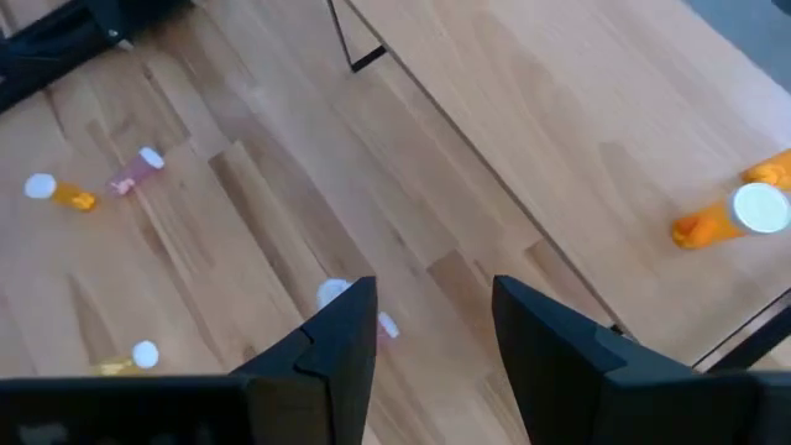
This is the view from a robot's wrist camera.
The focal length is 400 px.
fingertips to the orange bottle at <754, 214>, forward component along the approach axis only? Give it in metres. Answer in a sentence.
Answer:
Projected onto the approach axis, the distance from the fingertips to the orange bottle at <754, 214> comes to 0.094 metres.
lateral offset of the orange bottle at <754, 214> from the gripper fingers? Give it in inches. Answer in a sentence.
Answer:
With respect to the gripper tips, the lateral displacement of the orange bottle at <754, 214> is 6.6 inches right.
